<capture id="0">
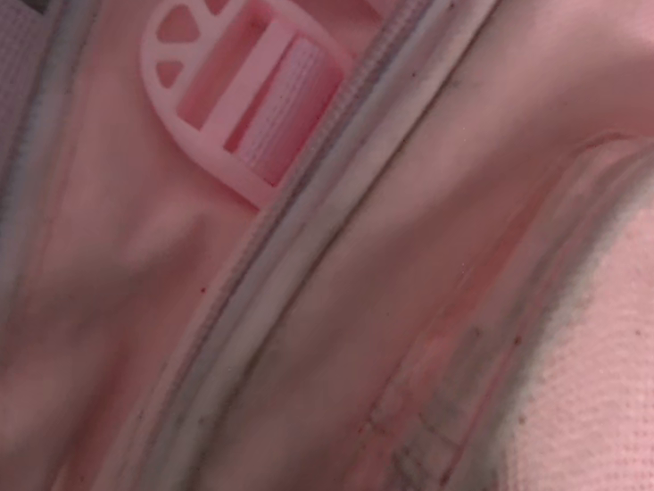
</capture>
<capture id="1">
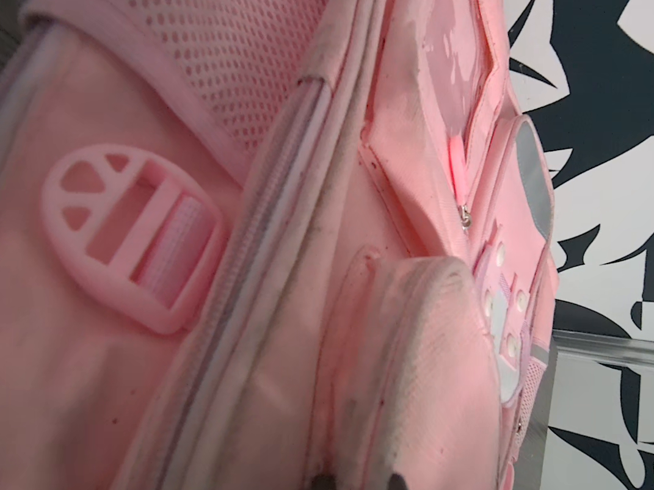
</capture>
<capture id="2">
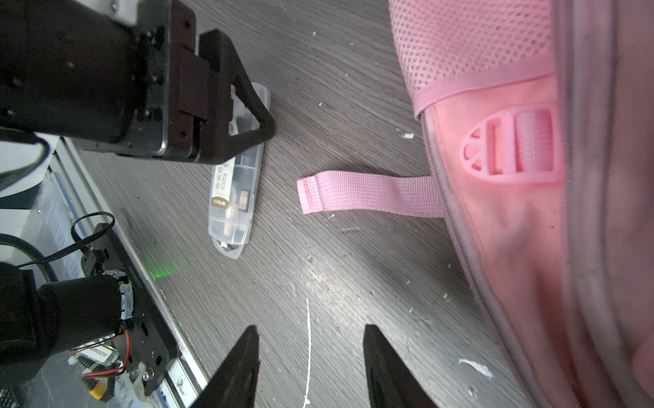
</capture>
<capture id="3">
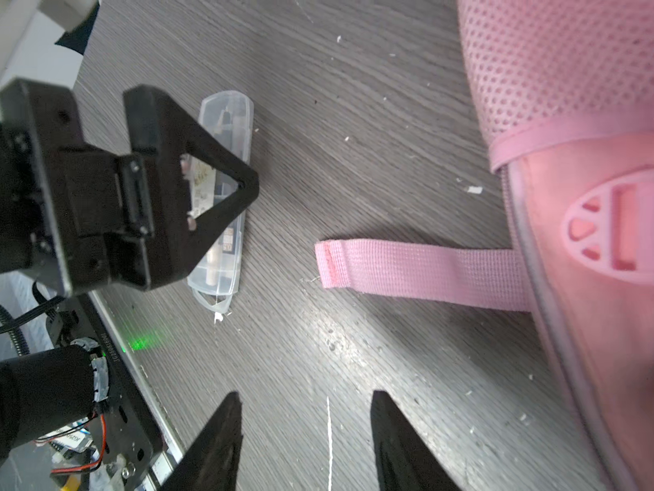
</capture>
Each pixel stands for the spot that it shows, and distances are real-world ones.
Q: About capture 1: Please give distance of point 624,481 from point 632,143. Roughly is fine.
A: 54 cm
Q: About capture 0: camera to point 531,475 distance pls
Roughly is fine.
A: 11 cm
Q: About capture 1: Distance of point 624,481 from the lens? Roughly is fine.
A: 61 cm
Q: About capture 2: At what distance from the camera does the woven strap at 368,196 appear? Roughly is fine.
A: 15 cm
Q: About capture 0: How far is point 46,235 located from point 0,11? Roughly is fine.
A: 4 cm
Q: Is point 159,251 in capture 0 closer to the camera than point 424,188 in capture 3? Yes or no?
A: Yes
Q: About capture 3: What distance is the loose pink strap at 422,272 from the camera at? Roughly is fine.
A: 13 cm
